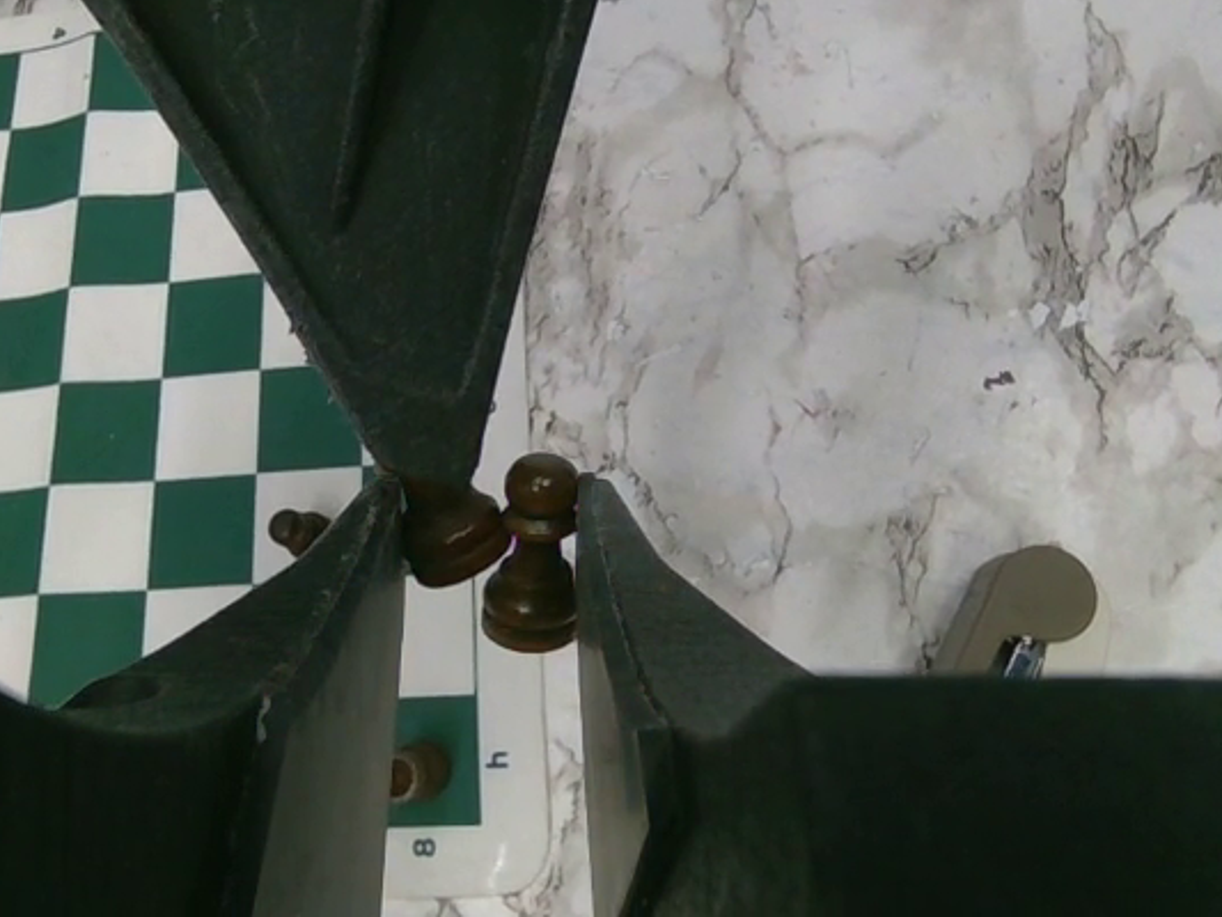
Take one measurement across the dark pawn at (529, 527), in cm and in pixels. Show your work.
True size: about 2.9 cm
Edges: (528, 652), (531, 455)
Size in the image = sqrt((531 - 528)^2 + (652 - 455)^2) = 197 px
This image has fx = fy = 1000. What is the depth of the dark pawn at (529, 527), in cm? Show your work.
Depth = focal length * true size / size in the image = 1000 * 2.9 / 197 = 14.7 cm
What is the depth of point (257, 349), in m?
0.350
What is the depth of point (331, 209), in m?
0.122
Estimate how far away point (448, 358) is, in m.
0.127
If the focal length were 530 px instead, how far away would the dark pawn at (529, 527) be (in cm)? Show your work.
Depth = focal length * true size / size in the image = 530 * 2.9 / 197 = 7.8 cm
